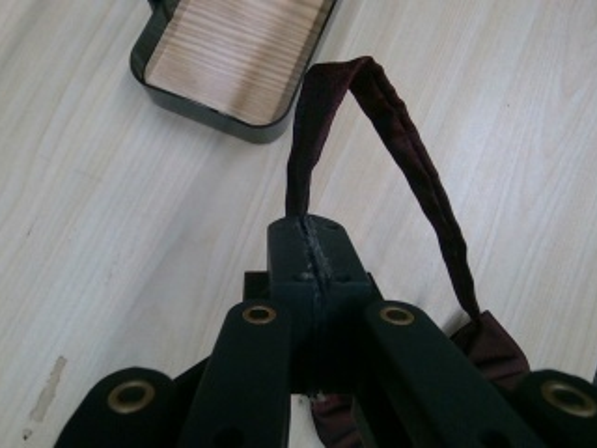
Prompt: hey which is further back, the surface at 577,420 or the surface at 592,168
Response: surface at 592,168

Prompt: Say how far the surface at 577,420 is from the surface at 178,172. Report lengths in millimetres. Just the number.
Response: 229

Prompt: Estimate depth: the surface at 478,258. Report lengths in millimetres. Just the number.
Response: 254

